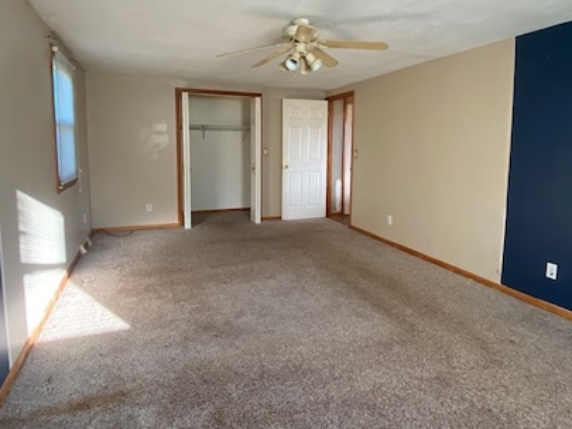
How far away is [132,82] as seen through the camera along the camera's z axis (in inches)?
199

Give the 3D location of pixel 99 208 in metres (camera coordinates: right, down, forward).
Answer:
(-2.63, -0.12, 5.26)

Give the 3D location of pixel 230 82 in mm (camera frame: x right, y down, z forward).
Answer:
(-816, -1983, 5333)

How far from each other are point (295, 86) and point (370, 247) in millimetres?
2792

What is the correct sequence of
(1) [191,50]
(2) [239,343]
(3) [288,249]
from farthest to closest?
(3) [288,249] > (1) [191,50] > (2) [239,343]

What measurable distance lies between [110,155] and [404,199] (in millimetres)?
4022

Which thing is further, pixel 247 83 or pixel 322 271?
pixel 247 83

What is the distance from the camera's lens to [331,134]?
6163 millimetres

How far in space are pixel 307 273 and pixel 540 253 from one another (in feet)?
6.61

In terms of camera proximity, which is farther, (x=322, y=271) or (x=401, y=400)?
(x=322, y=271)

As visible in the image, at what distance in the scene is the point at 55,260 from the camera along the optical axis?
309 centimetres

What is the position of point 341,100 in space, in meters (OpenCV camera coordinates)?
(0.96, -2.00, 6.25)

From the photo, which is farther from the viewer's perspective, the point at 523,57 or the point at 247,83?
the point at 247,83

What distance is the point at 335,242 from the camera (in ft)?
16.1

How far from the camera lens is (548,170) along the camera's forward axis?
114 inches

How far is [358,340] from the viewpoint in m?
2.53

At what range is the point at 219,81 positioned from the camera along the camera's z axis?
525 centimetres

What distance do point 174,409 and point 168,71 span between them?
4062 mm

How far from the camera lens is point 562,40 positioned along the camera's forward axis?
2.66 m

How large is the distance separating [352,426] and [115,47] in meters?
3.70

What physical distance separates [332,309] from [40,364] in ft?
6.34

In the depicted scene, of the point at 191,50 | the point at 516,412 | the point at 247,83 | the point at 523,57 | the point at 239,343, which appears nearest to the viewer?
the point at 516,412

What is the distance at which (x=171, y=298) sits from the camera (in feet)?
10.3
